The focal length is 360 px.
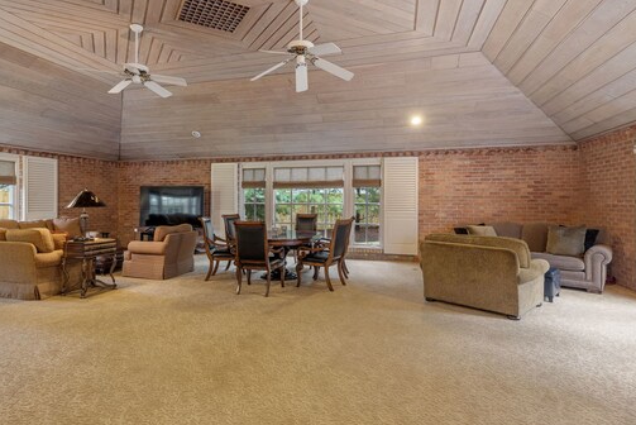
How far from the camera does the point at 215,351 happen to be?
3.04 metres

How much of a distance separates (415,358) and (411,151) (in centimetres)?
512

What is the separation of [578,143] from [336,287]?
504cm

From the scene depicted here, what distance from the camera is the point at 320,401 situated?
2.34 meters

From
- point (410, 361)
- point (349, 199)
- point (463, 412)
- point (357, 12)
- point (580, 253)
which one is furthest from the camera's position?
point (349, 199)

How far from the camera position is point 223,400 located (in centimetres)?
233

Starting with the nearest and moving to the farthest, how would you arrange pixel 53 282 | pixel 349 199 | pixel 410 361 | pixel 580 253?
pixel 410 361, pixel 53 282, pixel 580 253, pixel 349 199

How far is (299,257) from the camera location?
5.45m

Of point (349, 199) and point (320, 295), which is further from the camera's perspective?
point (349, 199)

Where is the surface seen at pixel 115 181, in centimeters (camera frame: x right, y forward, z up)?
(-518, 904, 80)

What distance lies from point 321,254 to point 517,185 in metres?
4.15

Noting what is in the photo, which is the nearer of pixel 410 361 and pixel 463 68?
pixel 410 361

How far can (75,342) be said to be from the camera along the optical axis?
3162mm

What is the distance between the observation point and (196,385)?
2.50m

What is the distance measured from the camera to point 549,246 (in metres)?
5.92

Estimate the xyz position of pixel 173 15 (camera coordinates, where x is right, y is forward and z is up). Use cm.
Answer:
(-151, 366, 206)

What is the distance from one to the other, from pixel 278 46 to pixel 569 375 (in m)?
4.27

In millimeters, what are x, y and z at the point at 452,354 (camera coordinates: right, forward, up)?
(1088, 3077, -1158)

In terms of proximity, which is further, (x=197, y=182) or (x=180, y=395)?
(x=197, y=182)

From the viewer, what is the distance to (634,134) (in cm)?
517

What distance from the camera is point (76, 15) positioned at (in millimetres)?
3618

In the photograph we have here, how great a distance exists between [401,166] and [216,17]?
475 centimetres

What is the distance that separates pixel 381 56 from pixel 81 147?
21.8 feet
